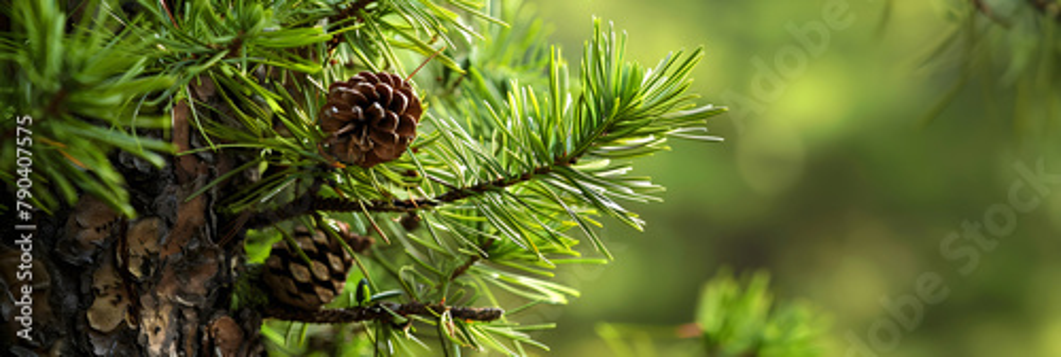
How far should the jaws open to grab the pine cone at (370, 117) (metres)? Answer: I'd say 0.042 m.
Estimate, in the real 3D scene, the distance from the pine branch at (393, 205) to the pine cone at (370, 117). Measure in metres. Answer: My estimate is 0.062 m.
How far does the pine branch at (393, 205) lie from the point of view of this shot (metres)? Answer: I'd estimate 0.607 m.
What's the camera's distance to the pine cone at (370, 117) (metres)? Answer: Around 0.558 m.
